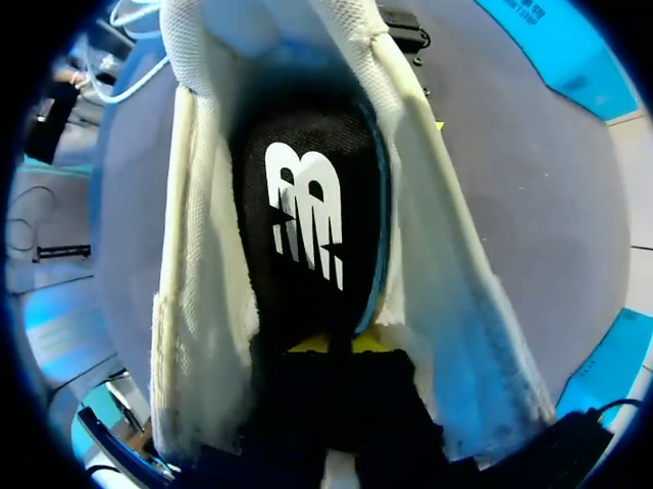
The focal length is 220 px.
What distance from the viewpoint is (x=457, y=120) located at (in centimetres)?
11.7

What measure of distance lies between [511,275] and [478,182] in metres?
0.075

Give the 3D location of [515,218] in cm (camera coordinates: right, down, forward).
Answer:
(13.2, -2.4, 12.1)

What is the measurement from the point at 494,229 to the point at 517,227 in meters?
0.026

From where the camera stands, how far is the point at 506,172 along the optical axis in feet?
0.388

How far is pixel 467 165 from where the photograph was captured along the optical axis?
0.393ft

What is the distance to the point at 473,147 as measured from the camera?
11.8cm

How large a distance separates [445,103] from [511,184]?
7.9 centimetres

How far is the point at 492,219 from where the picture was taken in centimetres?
12.2

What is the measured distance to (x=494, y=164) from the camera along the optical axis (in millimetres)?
118

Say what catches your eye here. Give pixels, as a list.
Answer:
- black insole (307,224)

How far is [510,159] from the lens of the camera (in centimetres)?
11.7

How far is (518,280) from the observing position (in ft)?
0.408

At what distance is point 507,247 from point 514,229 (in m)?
0.015

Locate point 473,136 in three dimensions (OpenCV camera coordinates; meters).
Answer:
(0.097, -0.083, 0.117)
